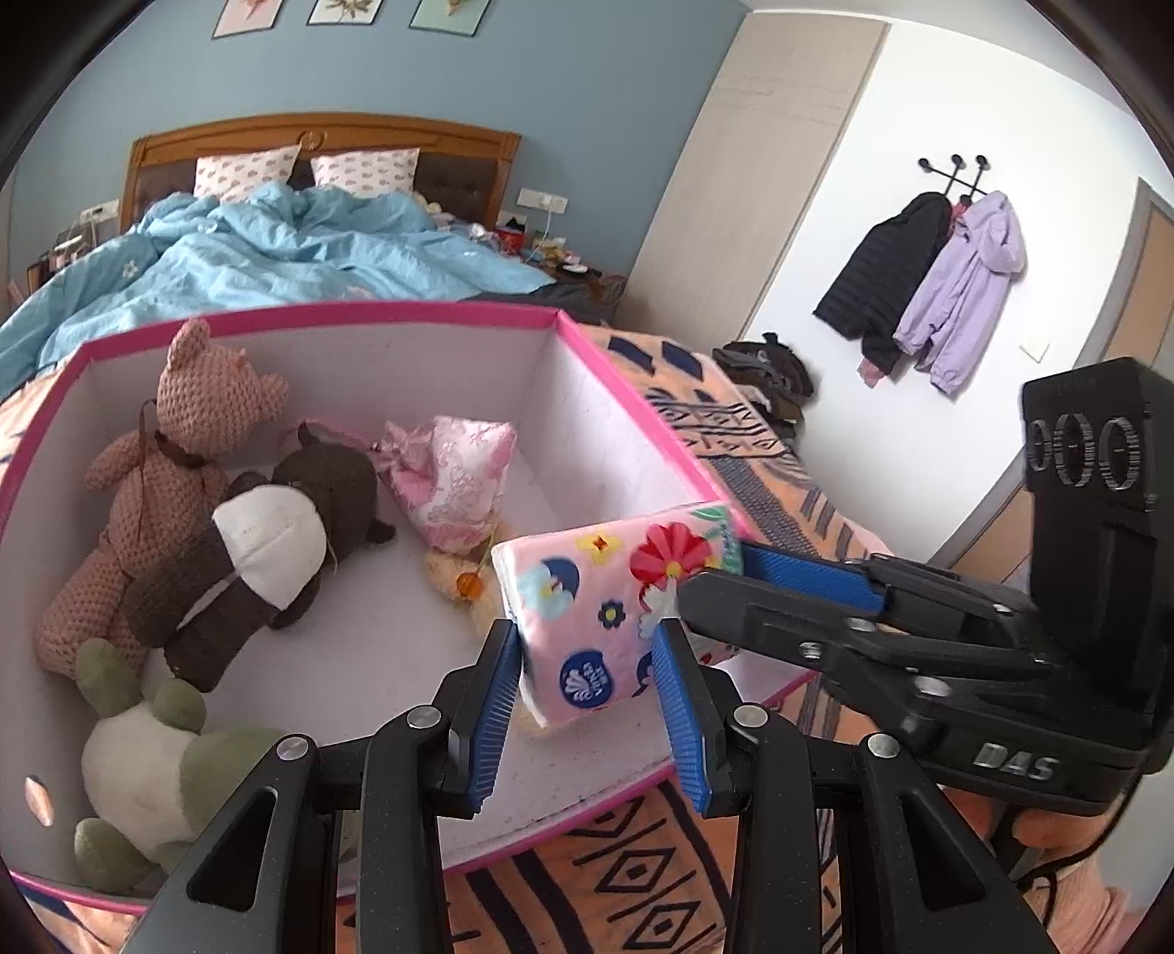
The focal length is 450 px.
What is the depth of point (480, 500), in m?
0.208
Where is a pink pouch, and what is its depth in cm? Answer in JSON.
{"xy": [588, 594], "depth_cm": 11.8}
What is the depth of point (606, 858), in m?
0.156
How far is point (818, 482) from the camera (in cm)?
153.1
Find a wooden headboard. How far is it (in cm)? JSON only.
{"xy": [462, 170], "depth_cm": 141.8}
